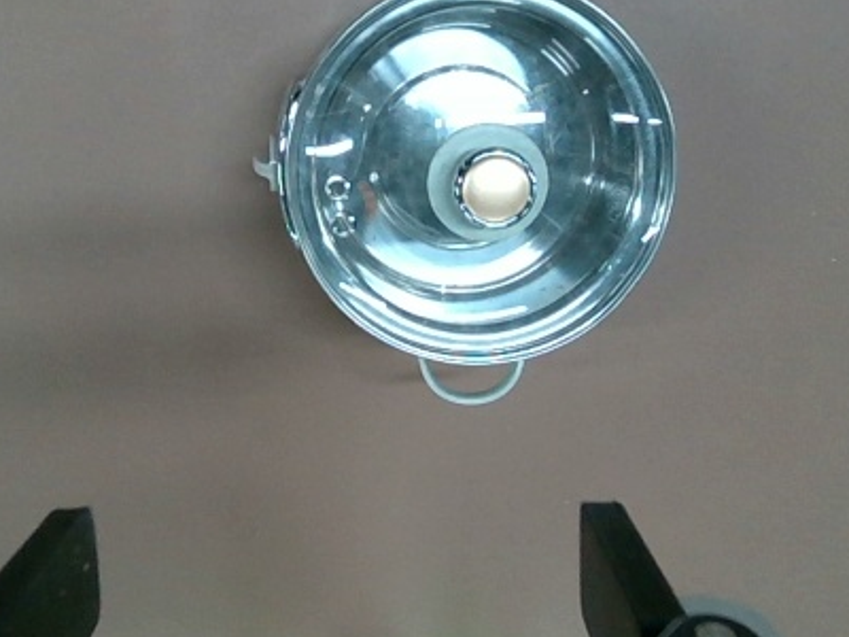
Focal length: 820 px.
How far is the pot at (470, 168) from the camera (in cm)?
50.8
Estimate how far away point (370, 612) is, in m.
0.693
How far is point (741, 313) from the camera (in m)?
0.662
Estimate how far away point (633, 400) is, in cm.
67.1
